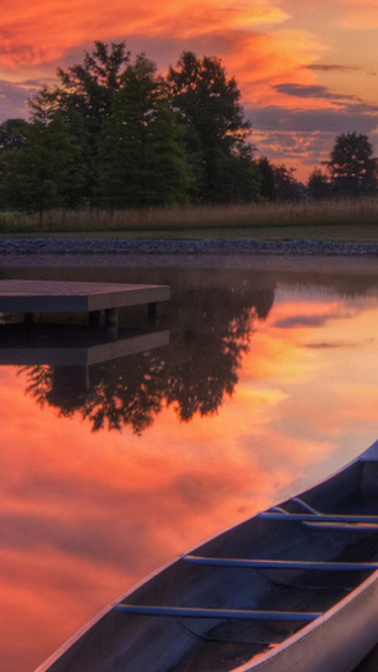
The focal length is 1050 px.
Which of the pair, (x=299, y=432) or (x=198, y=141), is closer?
(x=299, y=432)

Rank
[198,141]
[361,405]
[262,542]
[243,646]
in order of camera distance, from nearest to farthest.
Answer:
[243,646], [262,542], [361,405], [198,141]

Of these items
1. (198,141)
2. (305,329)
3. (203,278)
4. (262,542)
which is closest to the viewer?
(262,542)

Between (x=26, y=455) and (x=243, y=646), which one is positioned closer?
(x=243, y=646)

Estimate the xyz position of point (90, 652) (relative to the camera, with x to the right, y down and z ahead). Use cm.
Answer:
(-32, 103, 348)

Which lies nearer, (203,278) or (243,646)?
(243,646)

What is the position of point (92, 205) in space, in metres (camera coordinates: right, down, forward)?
(-4.82, -6.48, 51.76)

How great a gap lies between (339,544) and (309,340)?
8.40 m

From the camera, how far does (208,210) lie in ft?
131

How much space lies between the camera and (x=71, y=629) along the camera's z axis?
443cm

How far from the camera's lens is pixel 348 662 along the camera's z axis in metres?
4.00

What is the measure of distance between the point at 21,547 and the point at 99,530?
477mm

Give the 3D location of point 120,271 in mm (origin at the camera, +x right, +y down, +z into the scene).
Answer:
(-1590, -1510, 24242)

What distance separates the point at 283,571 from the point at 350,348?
8.32 metres

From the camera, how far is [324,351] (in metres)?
12.6

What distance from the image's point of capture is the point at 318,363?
11.7 m

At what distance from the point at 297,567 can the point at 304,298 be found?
14.5 m

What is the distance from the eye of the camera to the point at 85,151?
56536mm

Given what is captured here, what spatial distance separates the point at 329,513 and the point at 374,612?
1428mm

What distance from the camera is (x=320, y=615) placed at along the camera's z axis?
373 cm

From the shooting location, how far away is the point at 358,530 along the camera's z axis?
5305 mm

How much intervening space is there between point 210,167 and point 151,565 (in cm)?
5824

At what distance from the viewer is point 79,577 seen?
5.06 m
